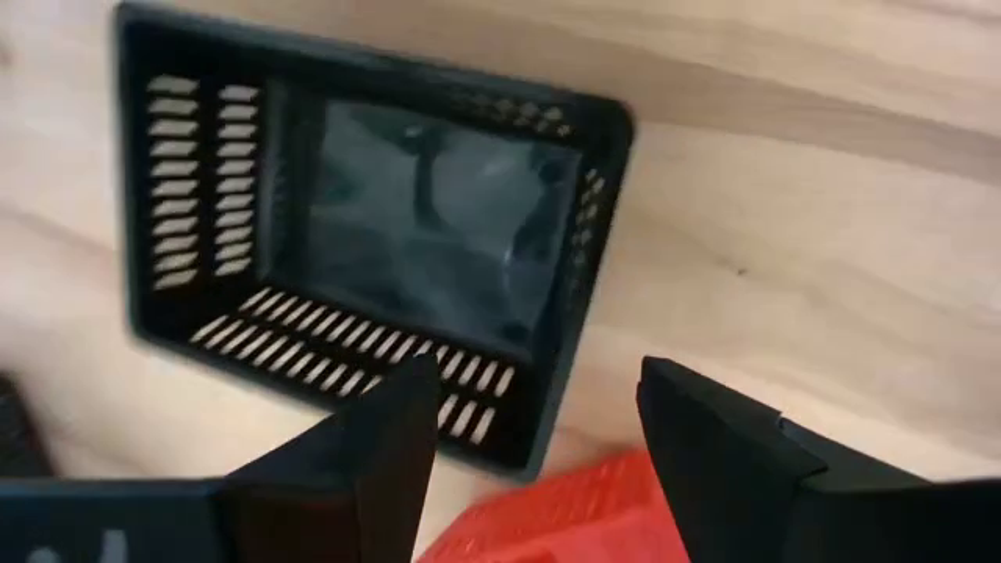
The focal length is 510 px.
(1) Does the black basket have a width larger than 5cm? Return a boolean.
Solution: true
